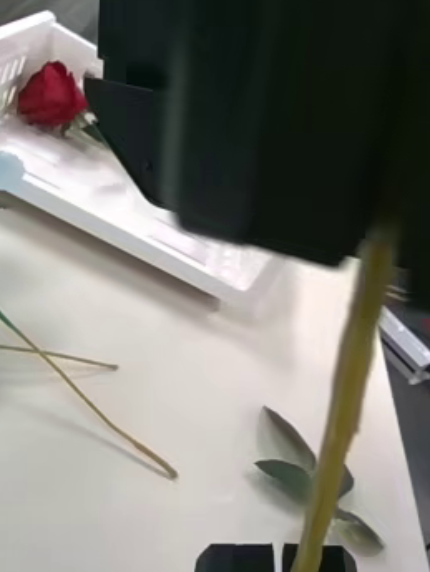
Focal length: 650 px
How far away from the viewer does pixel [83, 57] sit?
81.0 cm
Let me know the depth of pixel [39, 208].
67.4 cm
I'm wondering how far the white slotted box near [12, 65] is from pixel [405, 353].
208.0 cm
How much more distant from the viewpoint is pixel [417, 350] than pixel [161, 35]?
244.5 cm
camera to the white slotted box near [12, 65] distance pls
72.1 cm
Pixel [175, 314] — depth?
64.6 cm
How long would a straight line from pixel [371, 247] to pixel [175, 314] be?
58.0 cm
